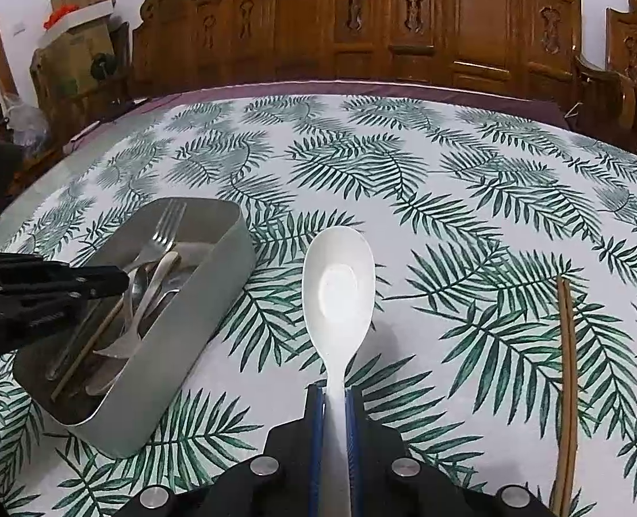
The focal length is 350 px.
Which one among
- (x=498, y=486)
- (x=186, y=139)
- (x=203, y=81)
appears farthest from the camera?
(x=203, y=81)

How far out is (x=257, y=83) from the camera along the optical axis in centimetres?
137.8

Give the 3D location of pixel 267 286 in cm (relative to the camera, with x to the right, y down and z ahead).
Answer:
(-4.1, 2.2, 28.3)

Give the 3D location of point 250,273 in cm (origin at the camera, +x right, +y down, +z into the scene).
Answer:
(-5.6, 1.1, 29.0)

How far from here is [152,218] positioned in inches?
12.42

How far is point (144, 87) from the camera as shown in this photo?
1667 millimetres

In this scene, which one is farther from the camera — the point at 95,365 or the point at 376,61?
the point at 376,61

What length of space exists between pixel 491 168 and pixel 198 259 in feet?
1.164

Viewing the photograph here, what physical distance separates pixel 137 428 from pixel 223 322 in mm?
105

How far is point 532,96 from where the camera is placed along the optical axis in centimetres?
96.6

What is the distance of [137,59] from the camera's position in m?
1.601

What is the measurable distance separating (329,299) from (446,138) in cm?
41.3

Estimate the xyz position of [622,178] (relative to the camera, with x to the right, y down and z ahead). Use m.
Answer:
(0.455, -0.144, 0.381)

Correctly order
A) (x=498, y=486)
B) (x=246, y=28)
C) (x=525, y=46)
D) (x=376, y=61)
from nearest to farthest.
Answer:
(x=498, y=486) → (x=525, y=46) → (x=376, y=61) → (x=246, y=28)

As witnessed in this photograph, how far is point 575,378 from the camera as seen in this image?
0.591 feet

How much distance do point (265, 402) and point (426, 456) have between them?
0.339 ft

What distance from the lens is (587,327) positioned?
211 mm

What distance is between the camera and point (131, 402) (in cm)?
17.7

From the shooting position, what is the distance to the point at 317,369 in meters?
0.220

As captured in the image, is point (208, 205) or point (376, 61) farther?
point (376, 61)

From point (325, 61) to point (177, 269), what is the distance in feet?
4.054

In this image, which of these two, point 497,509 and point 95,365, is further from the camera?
point 95,365

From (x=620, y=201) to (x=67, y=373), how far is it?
636 mm
